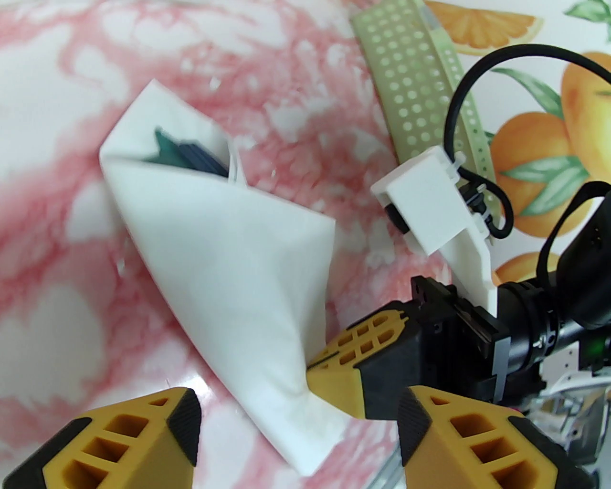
- Looking at a transparency of this image from its reverse side, is the utensils at pixel (190, 154) to the right or left?
- right
- Turned upside down by a half turn, would the image show the utensils at pixel (190, 154) in its left half?
- no
